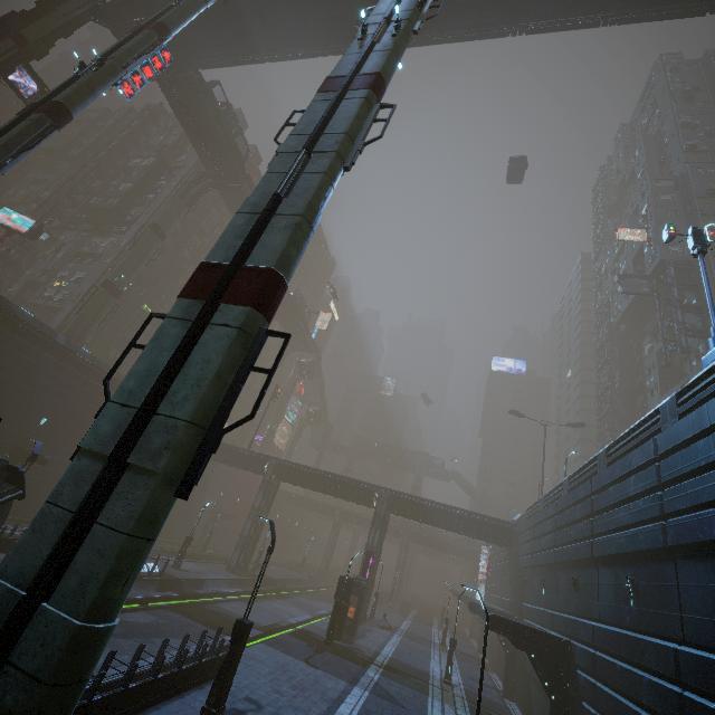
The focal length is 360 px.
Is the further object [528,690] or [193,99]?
[193,99]

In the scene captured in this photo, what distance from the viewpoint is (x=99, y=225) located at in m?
48.1

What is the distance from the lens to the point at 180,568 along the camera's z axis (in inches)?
1224

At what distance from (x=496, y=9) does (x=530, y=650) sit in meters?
39.8

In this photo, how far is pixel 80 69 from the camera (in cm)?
1861

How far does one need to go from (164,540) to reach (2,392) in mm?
26531

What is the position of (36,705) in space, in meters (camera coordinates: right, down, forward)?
(-3.98, 4.31, 4.43)

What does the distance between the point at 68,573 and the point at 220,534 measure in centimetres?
5956

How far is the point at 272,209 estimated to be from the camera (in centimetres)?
888

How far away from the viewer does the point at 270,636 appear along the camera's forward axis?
2405cm

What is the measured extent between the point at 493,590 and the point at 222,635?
33.0 metres

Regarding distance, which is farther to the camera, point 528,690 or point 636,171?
point 636,171

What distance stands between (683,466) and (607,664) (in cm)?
831

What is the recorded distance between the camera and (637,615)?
11992 mm

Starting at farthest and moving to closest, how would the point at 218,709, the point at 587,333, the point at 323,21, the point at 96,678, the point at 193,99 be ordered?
the point at 587,333
the point at 193,99
the point at 323,21
the point at 218,709
the point at 96,678

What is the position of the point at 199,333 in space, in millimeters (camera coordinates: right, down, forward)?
(-3176, -483, 7184)

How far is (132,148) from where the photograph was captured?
59375 mm

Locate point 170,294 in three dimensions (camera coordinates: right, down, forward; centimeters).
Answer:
(-2815, -950, 5378)

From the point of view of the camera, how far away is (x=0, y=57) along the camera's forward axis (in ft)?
85.6

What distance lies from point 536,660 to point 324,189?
2181 centimetres

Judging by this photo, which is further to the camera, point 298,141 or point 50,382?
point 50,382

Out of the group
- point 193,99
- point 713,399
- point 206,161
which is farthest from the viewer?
point 206,161

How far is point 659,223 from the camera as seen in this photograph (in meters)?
41.6
